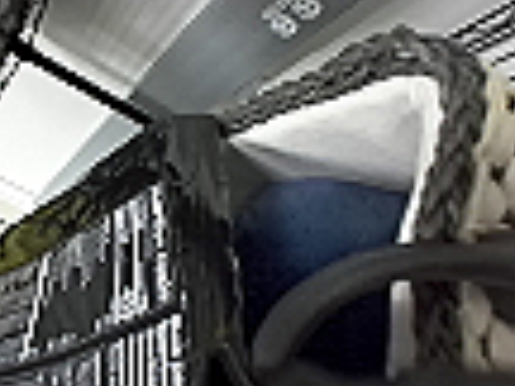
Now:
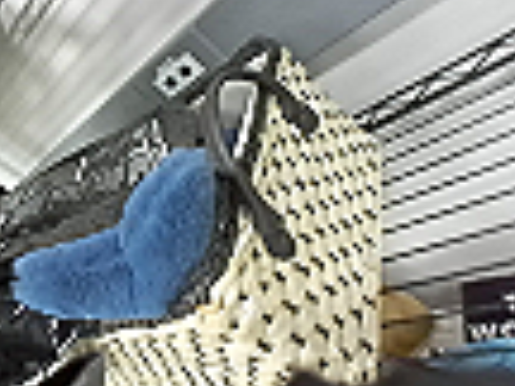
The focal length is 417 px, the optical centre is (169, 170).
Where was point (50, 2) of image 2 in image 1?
out of view
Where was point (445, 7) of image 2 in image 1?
out of view
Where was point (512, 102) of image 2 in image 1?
out of view
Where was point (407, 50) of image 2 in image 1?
out of view
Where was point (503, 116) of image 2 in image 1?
out of view
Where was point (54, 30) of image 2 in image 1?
out of view
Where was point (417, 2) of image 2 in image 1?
out of view
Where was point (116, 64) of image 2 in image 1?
out of view
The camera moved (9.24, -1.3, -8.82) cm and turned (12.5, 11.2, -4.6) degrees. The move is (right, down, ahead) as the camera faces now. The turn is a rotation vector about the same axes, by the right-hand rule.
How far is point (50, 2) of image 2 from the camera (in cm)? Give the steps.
In image 1: out of view, so can't triangulate
Depth by eye: about 57.5 cm
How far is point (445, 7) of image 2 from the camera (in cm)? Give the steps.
In image 1: out of view, so can't triangulate
Depth by eye: about 45.5 cm
